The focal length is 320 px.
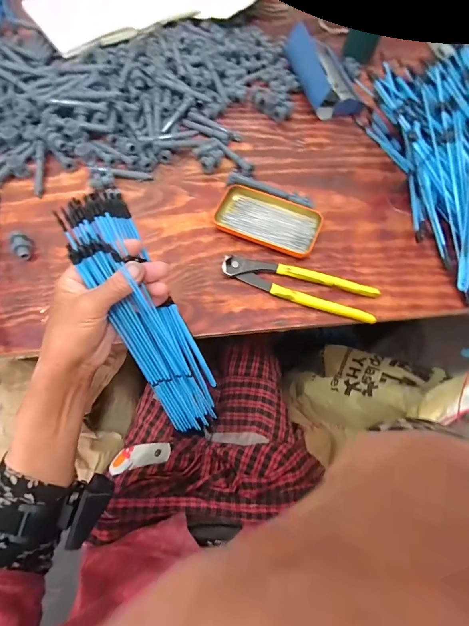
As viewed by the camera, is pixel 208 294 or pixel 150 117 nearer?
pixel 208 294

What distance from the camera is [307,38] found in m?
0.545

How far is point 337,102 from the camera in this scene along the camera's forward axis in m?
0.533

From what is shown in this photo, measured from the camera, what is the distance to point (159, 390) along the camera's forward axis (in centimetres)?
39.3

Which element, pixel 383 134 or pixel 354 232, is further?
pixel 383 134

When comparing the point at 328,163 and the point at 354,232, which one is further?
the point at 328,163

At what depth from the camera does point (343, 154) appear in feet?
1.680

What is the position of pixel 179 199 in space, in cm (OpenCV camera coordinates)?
(-8.3, -17.4, 48.3)

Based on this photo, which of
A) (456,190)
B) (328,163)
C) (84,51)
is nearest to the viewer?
(456,190)

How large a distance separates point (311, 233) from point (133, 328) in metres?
0.270

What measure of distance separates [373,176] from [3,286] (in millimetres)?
562

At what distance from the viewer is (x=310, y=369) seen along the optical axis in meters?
1.001

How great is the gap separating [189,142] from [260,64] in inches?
9.50

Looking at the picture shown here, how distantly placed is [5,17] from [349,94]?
2.473 feet

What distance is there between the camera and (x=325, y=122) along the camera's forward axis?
0.534 metres

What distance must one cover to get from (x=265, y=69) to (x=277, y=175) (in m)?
0.246

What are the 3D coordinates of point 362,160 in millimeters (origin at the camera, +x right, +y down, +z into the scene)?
(206, -244, 505)

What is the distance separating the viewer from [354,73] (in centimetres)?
57.0

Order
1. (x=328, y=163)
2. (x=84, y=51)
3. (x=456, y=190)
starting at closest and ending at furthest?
(x=456, y=190) < (x=328, y=163) < (x=84, y=51)

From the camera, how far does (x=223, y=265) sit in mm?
419

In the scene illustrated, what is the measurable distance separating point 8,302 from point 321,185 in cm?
47.9

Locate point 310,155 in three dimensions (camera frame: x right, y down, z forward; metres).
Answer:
(0.123, -0.256, 0.513)

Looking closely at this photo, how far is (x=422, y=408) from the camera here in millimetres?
472
